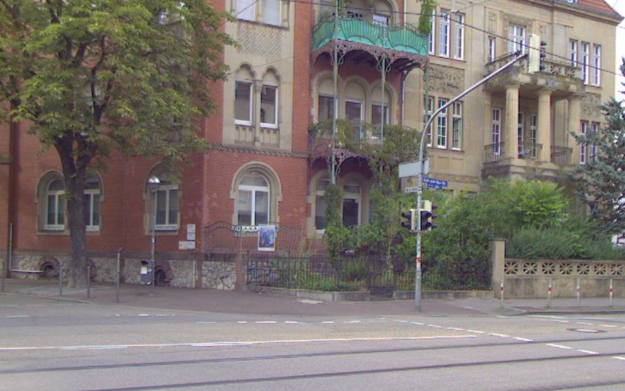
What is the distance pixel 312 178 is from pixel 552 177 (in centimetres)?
1182

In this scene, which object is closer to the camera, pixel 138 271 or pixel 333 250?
pixel 138 271

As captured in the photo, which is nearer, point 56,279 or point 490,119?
point 56,279

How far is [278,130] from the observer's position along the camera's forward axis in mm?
25774

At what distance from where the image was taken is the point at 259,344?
9476mm

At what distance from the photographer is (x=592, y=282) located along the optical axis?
25413 millimetres

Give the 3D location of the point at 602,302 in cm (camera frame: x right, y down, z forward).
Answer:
(929, 332, 2084)

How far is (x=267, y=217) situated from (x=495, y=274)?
885cm

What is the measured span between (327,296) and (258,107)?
11072 millimetres

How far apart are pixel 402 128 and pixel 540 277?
25.0ft

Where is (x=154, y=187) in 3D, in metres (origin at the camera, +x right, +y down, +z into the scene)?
(-6.44, -0.30, 25.97)

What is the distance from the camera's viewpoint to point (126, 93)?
58.7 ft

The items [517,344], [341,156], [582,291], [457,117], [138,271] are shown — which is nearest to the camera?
[517,344]

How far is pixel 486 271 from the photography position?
75.6 ft

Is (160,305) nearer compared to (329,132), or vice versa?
(160,305)

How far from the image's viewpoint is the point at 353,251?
24601mm

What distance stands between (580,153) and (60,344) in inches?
1227

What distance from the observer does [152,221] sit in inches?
1004

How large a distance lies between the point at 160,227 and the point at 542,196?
1527cm

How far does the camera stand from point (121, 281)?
77.0ft

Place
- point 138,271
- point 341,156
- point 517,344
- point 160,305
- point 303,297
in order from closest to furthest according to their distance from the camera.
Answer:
point 517,344 → point 160,305 → point 303,297 → point 138,271 → point 341,156

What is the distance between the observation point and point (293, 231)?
2567 centimetres

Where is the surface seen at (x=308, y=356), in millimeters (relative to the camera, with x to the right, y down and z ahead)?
(-48, 2086, 8541)
